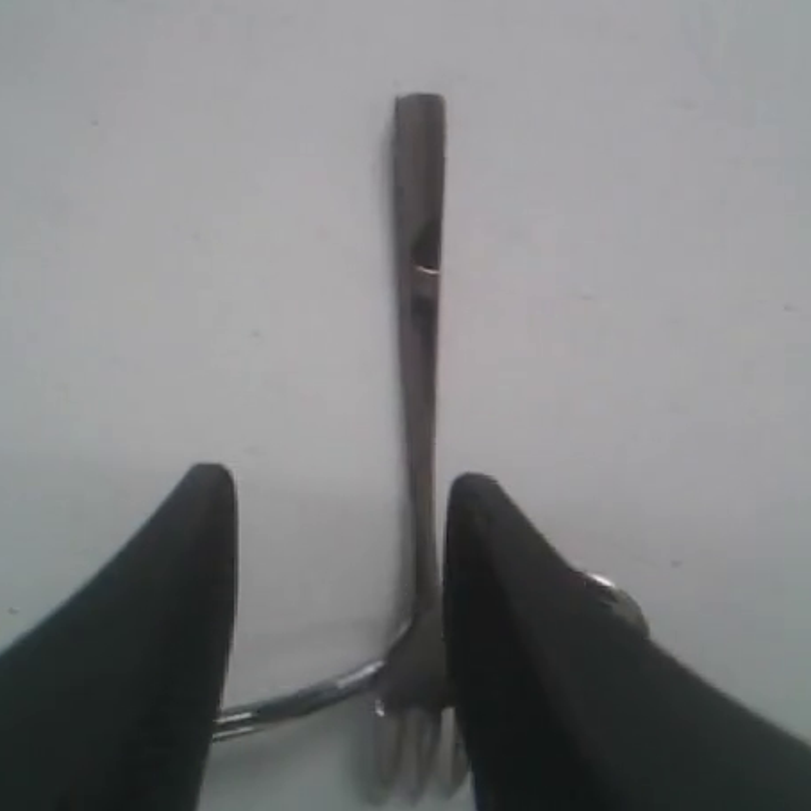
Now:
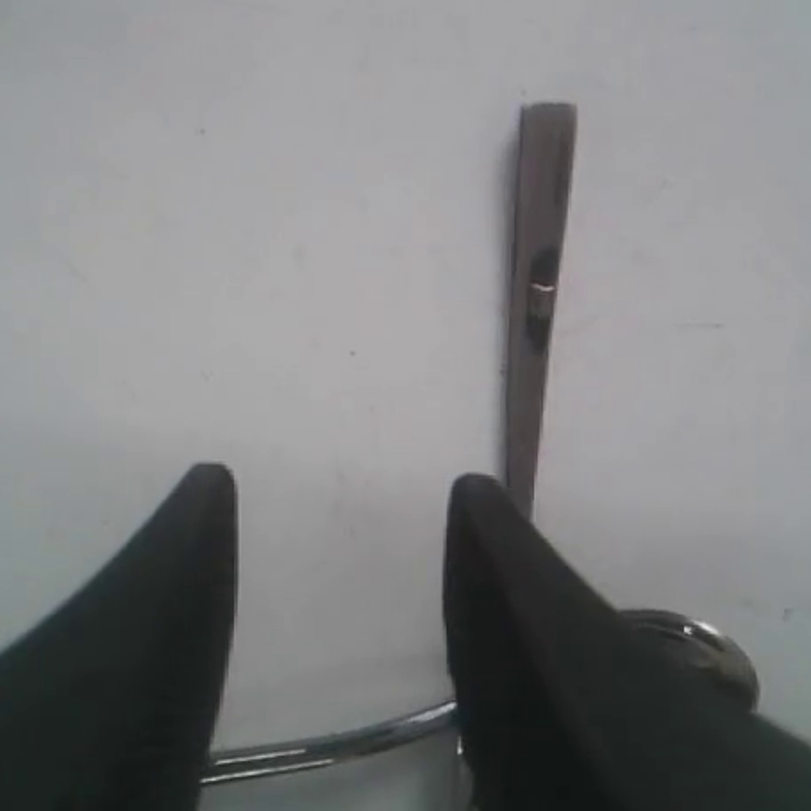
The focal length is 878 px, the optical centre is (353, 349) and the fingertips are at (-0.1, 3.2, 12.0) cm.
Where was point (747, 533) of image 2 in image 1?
[630, 494]
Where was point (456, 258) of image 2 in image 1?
[346, 244]
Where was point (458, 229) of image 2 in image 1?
[345, 216]
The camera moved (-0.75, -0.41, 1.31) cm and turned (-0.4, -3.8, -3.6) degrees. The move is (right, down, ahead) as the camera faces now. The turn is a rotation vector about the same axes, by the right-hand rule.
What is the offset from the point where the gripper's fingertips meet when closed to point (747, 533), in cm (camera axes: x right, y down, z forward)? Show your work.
In image 1: (630, 494)
Lens distortion: small
With the camera's turn undone = (630, 494) rotated by (0.4, 3.8, 3.6) degrees = (685, 510)
Shift in x = 685 - 747 = -62 px
Pixels from centre = 685 - 353 = 332 px
Depth = (focal length * move right - pixels from centre * move ahead) / shift = (878 * (-0.75) - 332 * 1.31) / (-62) = (-658.5 - 434.92) / (-62) = -1093.42 / (-62) = 17.6 cm
Right of the camera = (x - centre x) * depth / focal length = (747 - 353) * 17.6 / 878 = 7.9 cm
Down from the camera = (y - centre y) * depth / focal length = (533 - 349) * 17.6 / 878 = 3.7 cm
Offset = (right, down, depth) - fingertips = (7.9, 3.7, 17.6) - (-0.1, 3.2, 12.0) = (8.0, 0.5, 5.6) cm
Between the fingers? no
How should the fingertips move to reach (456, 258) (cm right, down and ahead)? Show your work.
In image 1: (346, 244)
Lens distortion: small
With the camera's turn undone = (346, 244) rotated by (0.4, 3.8, 3.6) degrees = (411, 239)
Shift in x = 411 - 456 = -45 px
Pixels from centre = 411 - 353 = 58 px
Depth = (focal length * move right - pixels from centre * move ahead) / shift = (878 * (-0.75) - 58 * 1.31) / (-45) = (-658.5 - 75.98) / (-45) = -734.48 / (-45) = 16.3 cm
Right of the camera = (x - centre x) * depth / focal length = (456 - 353) * 16.3 / 878 = 1.9 cm
Down from the camera = (y - centre y) * depth / focal length = (258 - 349) * 16.3 / 878 = -1.7 cm
Offset = (right, down, depth) - fingertips = (1.9, -1.7, 16.3) - (-0.1, 3.2, 12.0) = (2.0, -4.9, 4.3) cm
Between the fingers? no
